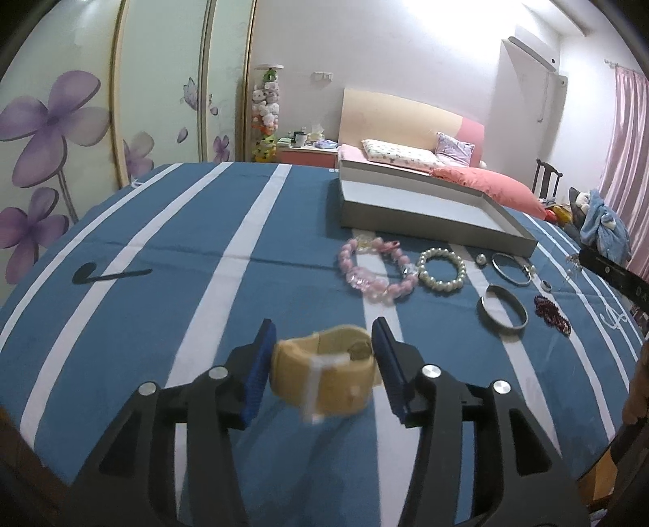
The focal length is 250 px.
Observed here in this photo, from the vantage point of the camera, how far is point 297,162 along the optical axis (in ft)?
6.302

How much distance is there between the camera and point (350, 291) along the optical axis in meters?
0.211

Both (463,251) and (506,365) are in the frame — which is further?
(463,251)

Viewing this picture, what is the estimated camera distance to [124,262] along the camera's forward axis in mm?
201

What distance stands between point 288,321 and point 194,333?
71 millimetres

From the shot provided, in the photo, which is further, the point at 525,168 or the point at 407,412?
the point at 525,168

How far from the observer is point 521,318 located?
19.9 centimetres

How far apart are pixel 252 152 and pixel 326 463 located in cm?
231.4

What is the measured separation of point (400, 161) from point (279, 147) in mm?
985

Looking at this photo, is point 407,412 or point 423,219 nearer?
point 407,412

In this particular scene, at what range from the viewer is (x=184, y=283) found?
19.3 cm

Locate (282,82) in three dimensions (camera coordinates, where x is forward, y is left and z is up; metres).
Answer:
(1.765, 0.368, 1.623)

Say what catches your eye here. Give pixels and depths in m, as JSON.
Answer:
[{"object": "blue striped tablecloth", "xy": [183, 251], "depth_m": 0.227}, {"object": "blurred yellow rubber watch", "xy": [325, 375], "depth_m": 0.094}]

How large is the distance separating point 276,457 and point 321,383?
5.9cm

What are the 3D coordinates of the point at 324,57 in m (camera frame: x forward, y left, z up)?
(1.631, -0.004, 1.820)

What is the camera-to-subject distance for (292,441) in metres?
0.111

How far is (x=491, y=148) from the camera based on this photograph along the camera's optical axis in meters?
2.036

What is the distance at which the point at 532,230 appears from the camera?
427mm
